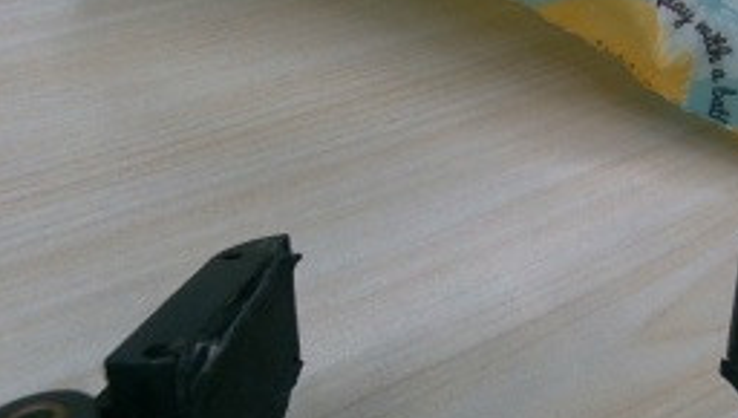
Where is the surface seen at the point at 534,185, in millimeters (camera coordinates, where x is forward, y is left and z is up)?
(151, -41, 6)

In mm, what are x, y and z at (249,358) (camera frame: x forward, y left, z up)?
(81, 15, -19)

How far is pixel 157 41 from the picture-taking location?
0.170 m

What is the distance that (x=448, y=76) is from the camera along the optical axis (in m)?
0.169

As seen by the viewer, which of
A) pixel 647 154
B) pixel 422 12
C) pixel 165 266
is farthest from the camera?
pixel 422 12

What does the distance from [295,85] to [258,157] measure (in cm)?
2.4

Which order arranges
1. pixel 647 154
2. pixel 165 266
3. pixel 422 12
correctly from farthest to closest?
pixel 422 12 → pixel 647 154 → pixel 165 266

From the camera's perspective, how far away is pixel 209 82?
0.163 metres

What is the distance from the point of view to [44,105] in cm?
15.7

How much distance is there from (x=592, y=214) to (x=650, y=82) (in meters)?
0.039

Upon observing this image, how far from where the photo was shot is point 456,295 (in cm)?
13.5

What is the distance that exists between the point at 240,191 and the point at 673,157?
0.362ft

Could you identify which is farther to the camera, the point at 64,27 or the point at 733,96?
the point at 64,27

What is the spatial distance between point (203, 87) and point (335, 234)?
5.3cm

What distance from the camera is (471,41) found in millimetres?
176

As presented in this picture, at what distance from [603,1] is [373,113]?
0.063 m

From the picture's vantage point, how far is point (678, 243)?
0.144 metres

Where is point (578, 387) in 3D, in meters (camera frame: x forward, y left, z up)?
(0.125, -0.044, -0.037)

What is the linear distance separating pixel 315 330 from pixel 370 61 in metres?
0.076

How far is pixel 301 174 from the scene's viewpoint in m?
0.150

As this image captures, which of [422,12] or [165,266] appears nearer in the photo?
[165,266]

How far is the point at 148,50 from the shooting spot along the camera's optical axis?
168mm
